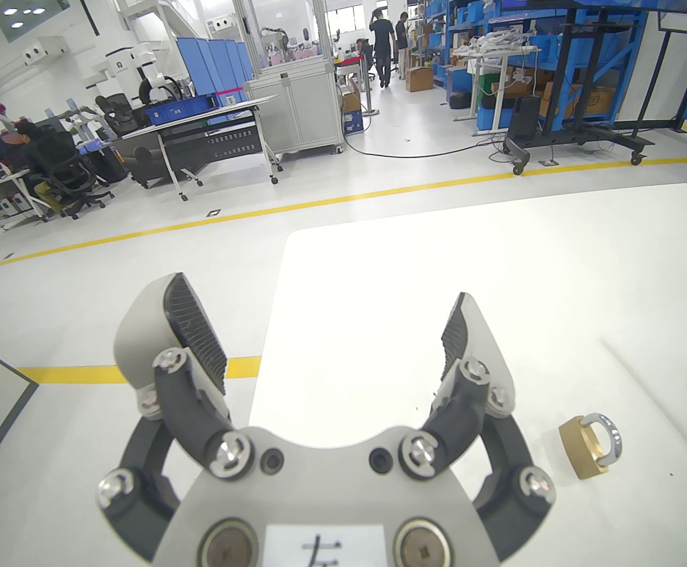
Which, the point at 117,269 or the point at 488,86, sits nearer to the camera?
the point at 117,269

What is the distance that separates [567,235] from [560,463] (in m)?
0.351

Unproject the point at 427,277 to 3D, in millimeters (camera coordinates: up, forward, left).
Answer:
(10, 392, -126)

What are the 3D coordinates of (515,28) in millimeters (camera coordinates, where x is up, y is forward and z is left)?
(2785, 2587, -1891)

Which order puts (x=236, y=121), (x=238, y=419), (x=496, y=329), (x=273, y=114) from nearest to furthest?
(x=496, y=329) → (x=238, y=419) → (x=236, y=121) → (x=273, y=114)

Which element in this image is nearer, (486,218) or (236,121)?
(486,218)

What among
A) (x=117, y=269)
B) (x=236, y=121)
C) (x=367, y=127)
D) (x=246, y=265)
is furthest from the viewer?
(x=367, y=127)

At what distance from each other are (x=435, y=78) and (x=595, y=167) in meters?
5.131

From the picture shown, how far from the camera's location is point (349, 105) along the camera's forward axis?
3496mm

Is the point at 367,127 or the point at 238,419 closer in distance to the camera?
the point at 238,419

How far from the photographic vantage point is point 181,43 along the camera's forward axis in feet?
15.535

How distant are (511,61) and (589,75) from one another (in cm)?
118.4

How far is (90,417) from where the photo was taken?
1.084 meters

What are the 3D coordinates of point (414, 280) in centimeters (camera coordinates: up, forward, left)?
(0.4, 39.0, -10.6)

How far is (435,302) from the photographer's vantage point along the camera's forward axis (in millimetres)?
357

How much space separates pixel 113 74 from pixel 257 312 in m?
3.821

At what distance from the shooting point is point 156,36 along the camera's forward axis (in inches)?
191.12

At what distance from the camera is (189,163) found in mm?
2734

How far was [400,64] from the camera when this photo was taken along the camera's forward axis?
22.924 ft

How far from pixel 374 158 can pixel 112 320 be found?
106.77 inches

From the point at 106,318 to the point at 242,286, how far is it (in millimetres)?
953

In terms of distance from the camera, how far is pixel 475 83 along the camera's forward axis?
3105 millimetres

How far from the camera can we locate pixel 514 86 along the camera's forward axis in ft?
8.192
